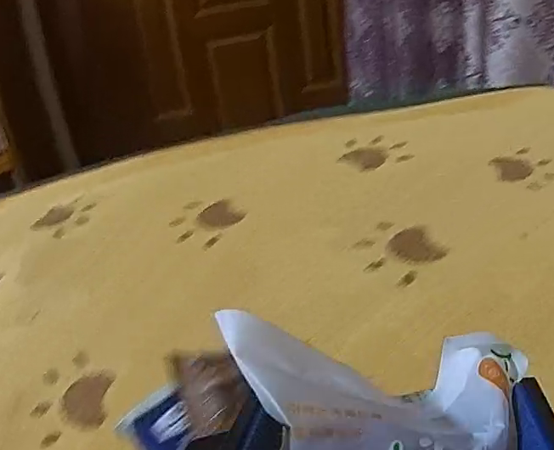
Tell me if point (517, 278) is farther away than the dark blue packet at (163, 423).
Yes
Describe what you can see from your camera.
A yellow cloth printed with brown paw prints fills most of the view. At the bottom, a crumpled white wrapper with printed designs sits in front of a blurry brown and blue item. Behind the cloth are brown wood panelling and a purple and white curtain.
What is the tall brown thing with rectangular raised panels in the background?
It looks like a wooden door.
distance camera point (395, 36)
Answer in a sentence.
Seen from the camera, point (395, 36) lies at a depth of 100.2 cm.
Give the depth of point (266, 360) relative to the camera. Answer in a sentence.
Relative to the camera, point (266, 360) sits at a depth of 10.9 cm.
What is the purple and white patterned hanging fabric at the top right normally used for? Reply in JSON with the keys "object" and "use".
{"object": "curtain", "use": "covering a window or opening to block light and give privacy"}
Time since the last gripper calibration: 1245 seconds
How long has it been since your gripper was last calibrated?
It has been 1245 seconds since my gripper was last calibrated.
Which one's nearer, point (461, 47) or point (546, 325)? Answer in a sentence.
When point (461, 47) and point (546, 325) are compared by distance to the camera, the closer is point (546, 325).
